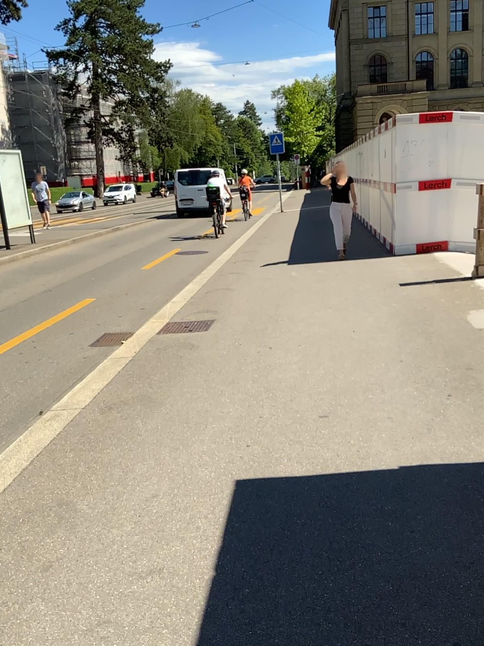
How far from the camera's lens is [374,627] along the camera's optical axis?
2.01 metres

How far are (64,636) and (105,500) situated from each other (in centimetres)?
90

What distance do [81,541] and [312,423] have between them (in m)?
1.51

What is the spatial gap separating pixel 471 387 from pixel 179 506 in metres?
2.08

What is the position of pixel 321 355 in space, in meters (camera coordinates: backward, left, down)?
(-4.90, -0.62, 0.25)

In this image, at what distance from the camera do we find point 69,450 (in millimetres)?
3556

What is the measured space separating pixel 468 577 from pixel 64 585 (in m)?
1.48

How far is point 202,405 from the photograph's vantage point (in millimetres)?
4071

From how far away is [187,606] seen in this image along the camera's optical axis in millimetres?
2173

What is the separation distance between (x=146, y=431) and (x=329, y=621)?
1.91 metres

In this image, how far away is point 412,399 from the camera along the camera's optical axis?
3.85m

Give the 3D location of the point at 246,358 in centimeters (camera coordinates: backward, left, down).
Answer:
(-496, -4, 28)

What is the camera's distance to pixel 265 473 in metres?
3.09

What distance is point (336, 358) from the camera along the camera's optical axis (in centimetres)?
480

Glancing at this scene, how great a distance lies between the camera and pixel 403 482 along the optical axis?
2876mm

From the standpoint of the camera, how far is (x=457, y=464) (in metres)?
3.00

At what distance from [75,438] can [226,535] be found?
146 cm

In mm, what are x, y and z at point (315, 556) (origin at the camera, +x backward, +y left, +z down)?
(-2401, -279, 891)
